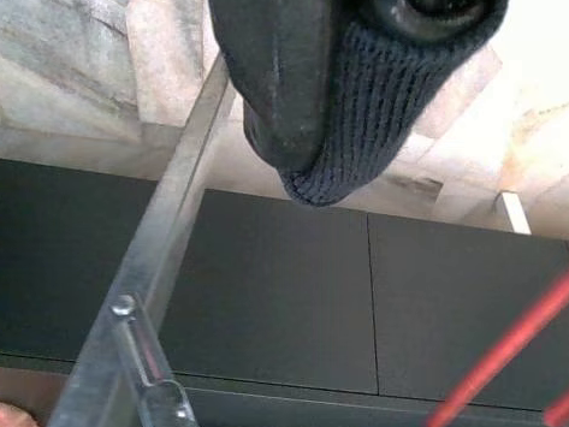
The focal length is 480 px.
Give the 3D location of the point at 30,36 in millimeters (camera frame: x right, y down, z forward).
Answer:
(-427, -299, 822)

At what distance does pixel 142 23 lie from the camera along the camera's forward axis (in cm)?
79.1

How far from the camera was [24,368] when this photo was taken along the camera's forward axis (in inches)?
21.20

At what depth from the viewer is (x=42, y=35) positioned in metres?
0.819

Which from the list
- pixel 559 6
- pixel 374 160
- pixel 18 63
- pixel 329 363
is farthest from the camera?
pixel 18 63

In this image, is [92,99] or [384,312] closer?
[384,312]

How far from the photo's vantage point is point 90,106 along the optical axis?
91.5 centimetres

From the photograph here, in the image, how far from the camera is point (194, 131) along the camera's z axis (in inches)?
11.07

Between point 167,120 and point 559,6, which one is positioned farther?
point 167,120

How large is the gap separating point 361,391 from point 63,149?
0.764 meters

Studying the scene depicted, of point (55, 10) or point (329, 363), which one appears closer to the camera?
point (329, 363)

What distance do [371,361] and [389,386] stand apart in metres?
0.037

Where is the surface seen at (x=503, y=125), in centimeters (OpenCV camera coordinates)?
(41.6, -16.8, 89.0)

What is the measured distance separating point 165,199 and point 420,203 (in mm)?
893

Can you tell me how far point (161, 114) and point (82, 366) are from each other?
0.804 m

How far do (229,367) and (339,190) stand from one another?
52.4cm

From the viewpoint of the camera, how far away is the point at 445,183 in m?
1.006

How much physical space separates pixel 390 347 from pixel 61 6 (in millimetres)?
724

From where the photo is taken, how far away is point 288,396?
55.6 cm

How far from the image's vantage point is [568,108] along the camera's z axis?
33.59 inches

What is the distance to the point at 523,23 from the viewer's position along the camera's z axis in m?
0.745

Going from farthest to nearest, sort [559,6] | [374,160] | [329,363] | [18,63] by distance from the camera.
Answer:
[18,63] > [559,6] > [329,363] > [374,160]

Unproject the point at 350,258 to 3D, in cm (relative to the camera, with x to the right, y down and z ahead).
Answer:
(9.8, 6.4, 71.1)
